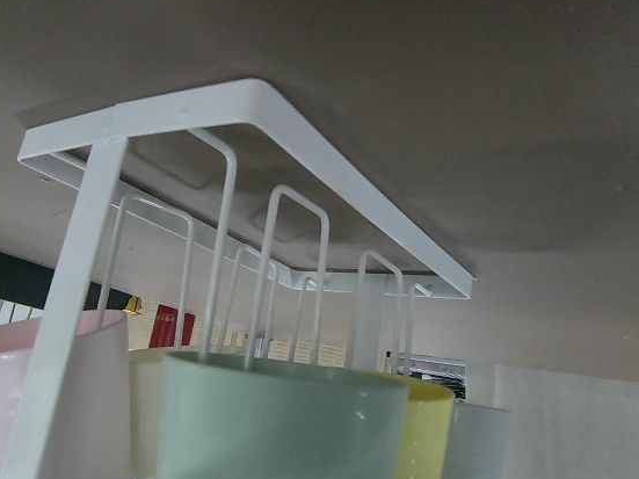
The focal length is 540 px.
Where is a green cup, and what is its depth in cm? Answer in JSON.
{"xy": [280, 433], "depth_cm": 12.9}
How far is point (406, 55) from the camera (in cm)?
13.7
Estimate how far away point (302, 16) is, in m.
0.131
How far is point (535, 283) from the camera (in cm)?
31.6
